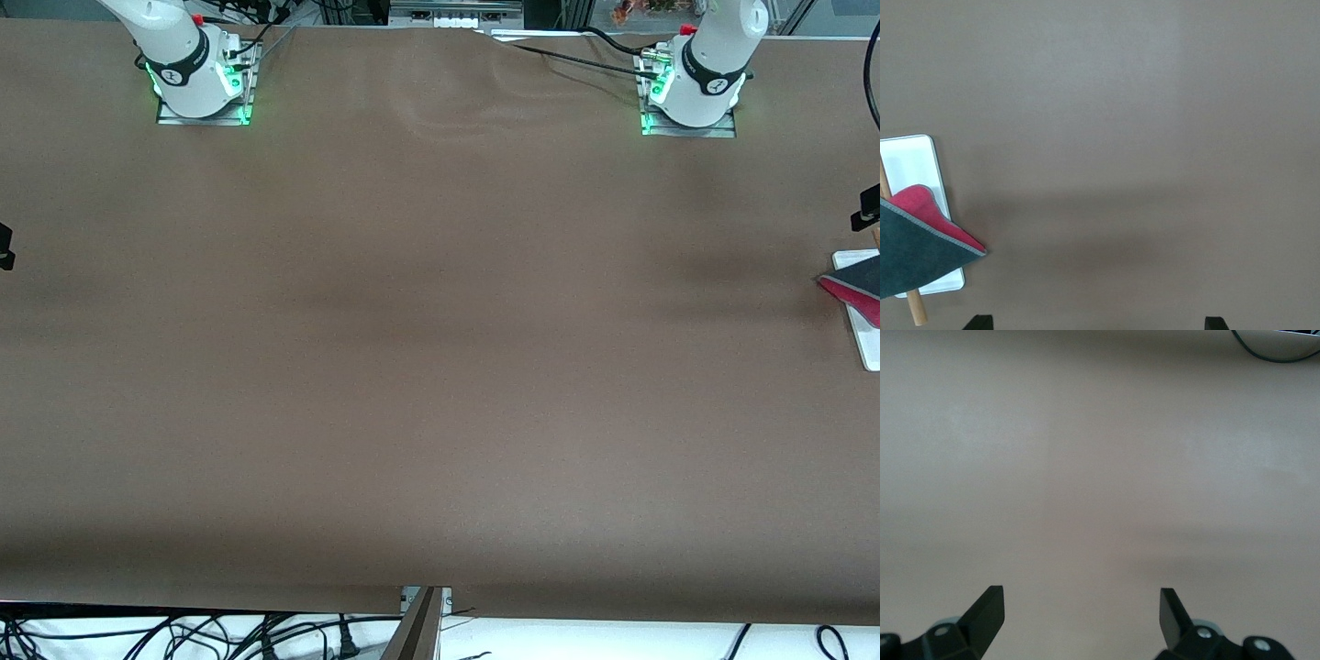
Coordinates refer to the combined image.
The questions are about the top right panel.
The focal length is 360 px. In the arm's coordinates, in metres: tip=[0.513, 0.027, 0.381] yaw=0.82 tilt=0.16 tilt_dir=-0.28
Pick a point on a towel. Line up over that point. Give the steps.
Towel: pixel (881, 253)
Spot straight below the gripper: (1098, 172)
Offset right in the image ≈ -0.255 m
Offset up in the image ≈ -0.065 m
Image right, in the arm's axes = (cos(yaw), sin(yaw)) = (cos(0.82), sin(0.82)) = (0.682, 0.731)
Image up, in the arm's axes = (-sin(yaw), cos(yaw)) = (-0.731, 0.682)
Move = offset right × image right + offset up × image up = -0.255 × (0.682, 0.731) + (-0.065) × (-0.731, 0.682) = (-0.126, -0.231) m
Goal = tip + move = (0.513, 0.027) + (-0.126, -0.231) = (0.387, -0.204) m
Distance to move = √((-0.126)² + (-0.231)²) = 0.263 m
Lined up to begin with (within 0.02 m)? 0.263 ≥ 0.02, so no
